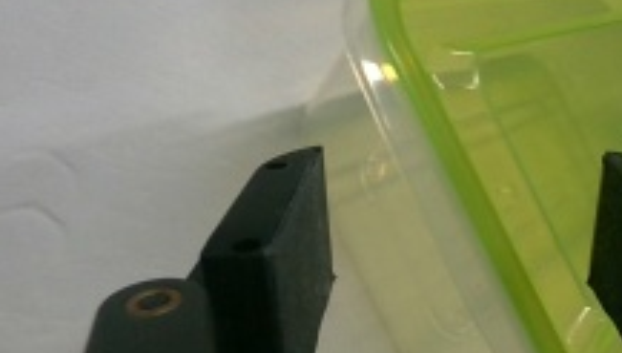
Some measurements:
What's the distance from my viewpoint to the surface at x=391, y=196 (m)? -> 0.149 m
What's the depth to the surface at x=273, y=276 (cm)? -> 7.6 cm
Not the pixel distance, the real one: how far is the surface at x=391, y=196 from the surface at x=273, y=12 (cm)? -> 5.6 cm
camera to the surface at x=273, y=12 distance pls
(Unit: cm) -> 16.4 cm
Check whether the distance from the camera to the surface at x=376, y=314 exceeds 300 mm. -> No
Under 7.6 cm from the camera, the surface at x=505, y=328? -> No
